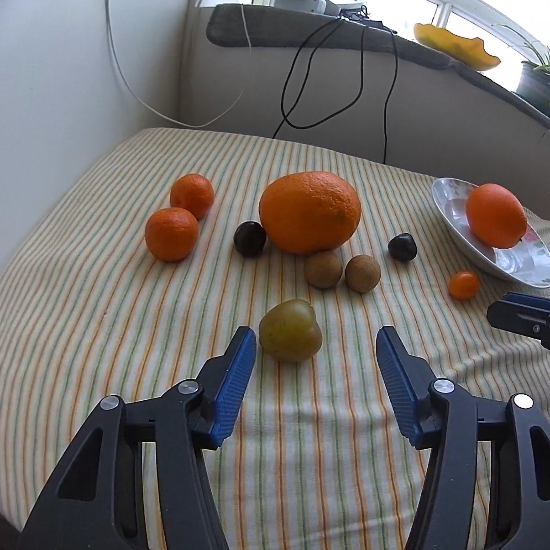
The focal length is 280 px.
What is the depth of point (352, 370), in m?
0.15
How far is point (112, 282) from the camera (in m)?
0.15
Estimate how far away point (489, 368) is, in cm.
16.6
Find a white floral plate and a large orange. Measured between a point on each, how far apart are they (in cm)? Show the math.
White floral plate: at (528, 262), depth ≈ 26.4 cm
Large orange: at (310, 211), depth ≈ 17.3 cm
Gap in the image plane ≈ 25.7 cm
Depth gap = 26.4 − 17.3 = 9.1 cm
Straight-line distance = √(gap in the image plane² + depth gap²) = √(25.7² + 9.1²) = 27.3 cm
